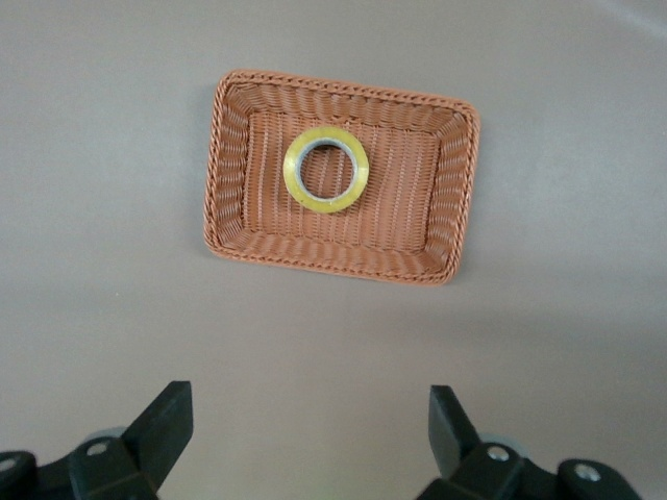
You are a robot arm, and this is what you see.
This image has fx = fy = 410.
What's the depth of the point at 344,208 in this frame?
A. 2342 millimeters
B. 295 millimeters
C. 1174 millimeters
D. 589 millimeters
D. 589 millimeters
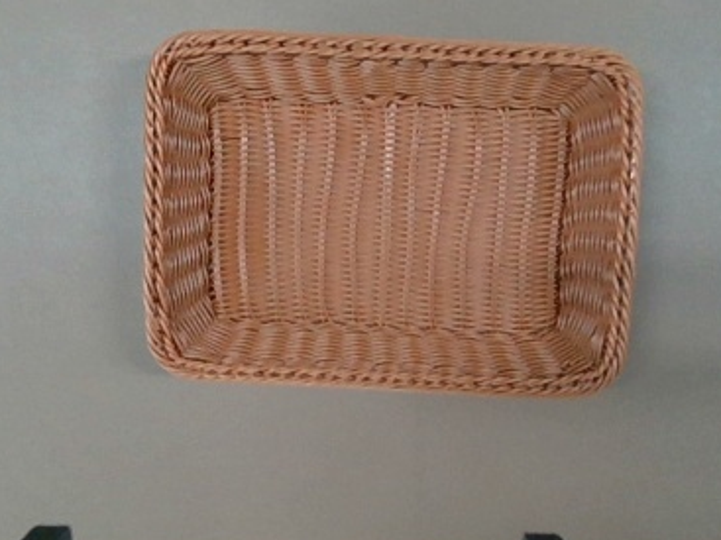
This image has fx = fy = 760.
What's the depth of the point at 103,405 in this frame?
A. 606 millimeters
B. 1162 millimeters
A. 606 millimeters
